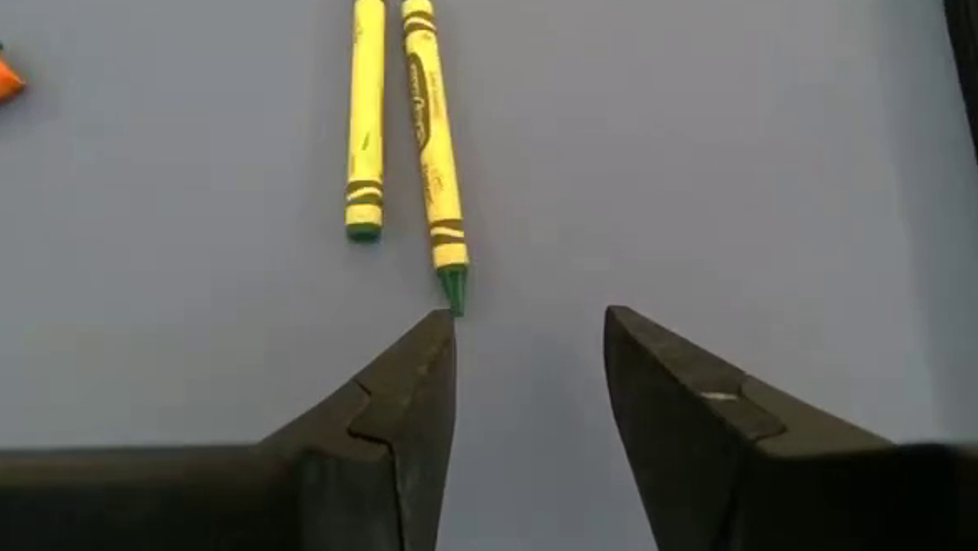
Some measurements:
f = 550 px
Along the gripper's pointing direction, would the crayon at <419, 25> lie beyond a 3 centimetres advance? (Y/N) Answer: Y
need to line up on the crayon at <419, 25>, how much each way Answer: left 2.6 centimetres; up 6.1 centimetres
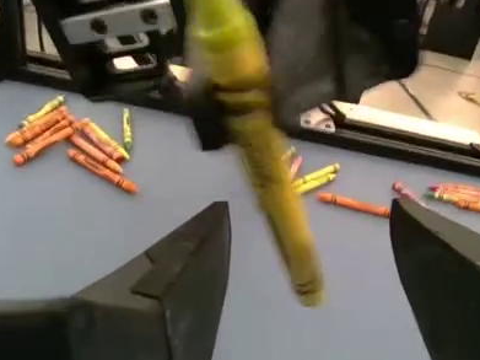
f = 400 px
Along the gripper's pointing direction, would the yellow crayon at <327, 180> lie beyond a 20 centimetres advance? (Y/N) Answer: Y
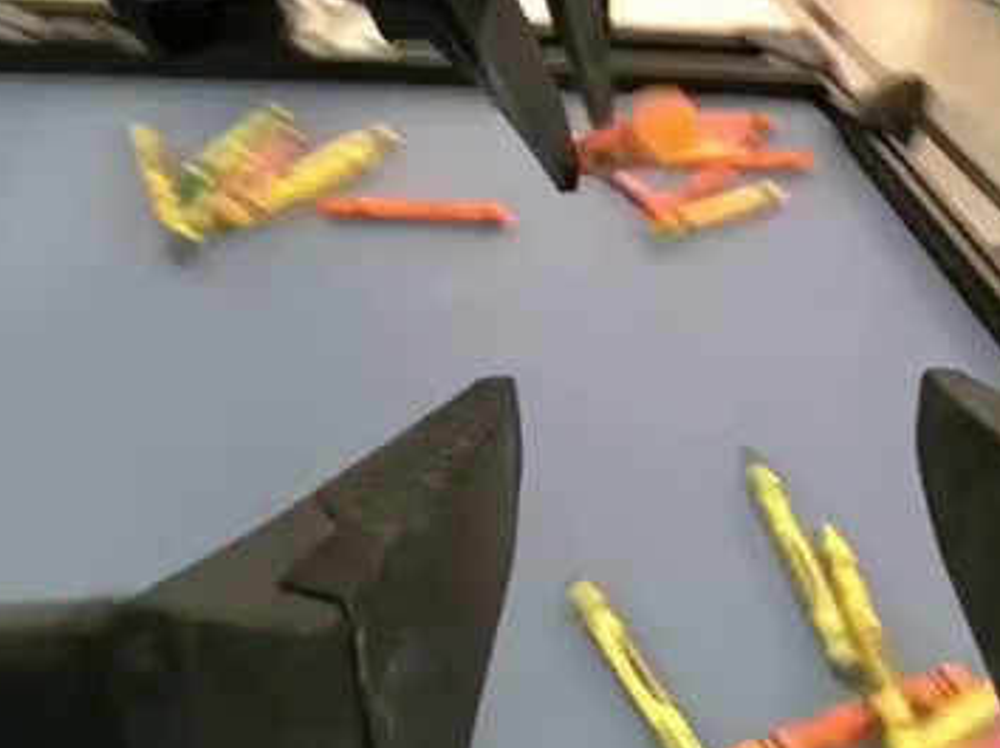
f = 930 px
Along the gripper's pointing direction, would the yellow crayon at <761, 478> lie beyond a 30 centimetres advance? (Y/N) Answer: N
